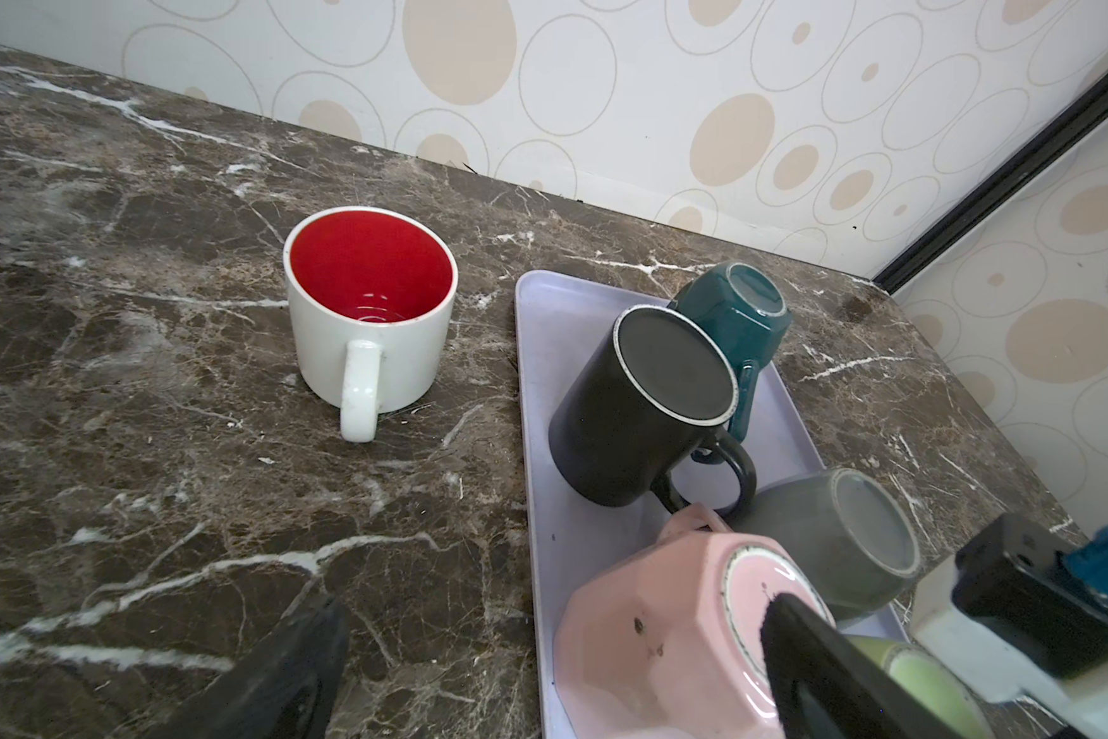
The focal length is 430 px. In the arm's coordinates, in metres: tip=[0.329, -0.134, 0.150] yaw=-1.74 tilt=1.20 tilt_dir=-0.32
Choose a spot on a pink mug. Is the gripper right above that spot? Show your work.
Pink mug: pixel (660, 672)
Going straight down, the gripper lands at: (437, 700)
Gap right in the image ≈ 0.061 m
Gap up in the image ≈ 0.000 m
Image right, in the arm's axes = (cos(yaw), sin(yaw)) = (cos(-1.74), sin(-1.74)) = (-0.168, -0.986)
Image up, in the arm's axes = (-sin(yaw), cos(yaw)) = (0.986, -0.168)
Move = gap right × image right + gap up × image up = 0.061 × (-0.168, -0.986) + 0.000 × (0.986, -0.168) = (-0.010, -0.060) m
New position = tip + move = (0.329, -0.134) + (-0.010, -0.060) = (0.319, -0.194) m
Distance to move = √((-0.010)² + (-0.060)²) = 0.061 m
Lined up (within 0.02 m)? 0.061 ≥ 0.02, so no
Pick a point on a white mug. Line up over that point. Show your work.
White mug: pixel (370, 267)
Going straight down, the gripper lands at: (437, 700)
Gap right in the image ≈ -0.084 m
Gap up in the image ≈ 0.200 m
Image right, in the arm's axes = (cos(yaw), sin(yaw)) = (cos(-1.74), sin(-1.74)) = (-0.168, -0.986)
Image up, in the arm's axes = (-sin(yaw), cos(yaw)) = (0.986, -0.168)
Move = gap right × image right + gap up × image up = -0.084 × (-0.168, -0.986) + 0.200 × (0.986, -0.168) = (0.211, 0.049) m
New position = tip + move = (0.329, -0.134) + (0.211, 0.049) = (0.540, -0.085) m
Distance to move = √(0.211² + 0.049²) = 0.217 m
Lined up already (within 0.02 m)? 0.217 ≥ 0.02, so no
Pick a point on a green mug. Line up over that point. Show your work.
Green mug: pixel (732, 301)
Going straight down, the gripper lands at: (437, 700)
Gap right in the image ≈ 0.133 m
Gap up in the image ≈ 0.186 m
Image right, in the arm's axes = (cos(yaw), sin(yaw)) = (cos(-1.74), sin(-1.74)) = (-0.168, -0.986)
Image up, in the arm's axes = (-sin(yaw), cos(yaw)) = (0.986, -0.168)
Move = gap right × image right + gap up × image up = 0.133 × (-0.168, -0.986) + 0.186 × (0.986, -0.168) = (0.161, -0.162) m
New position = tip + move = (0.329, -0.134) + (0.161, -0.162) = (0.490, -0.296) m
Distance to move = √(0.161² + (-0.162)²) = 0.228 m
Lined up already (within 0.02 m)? 0.228 ≥ 0.02, so no
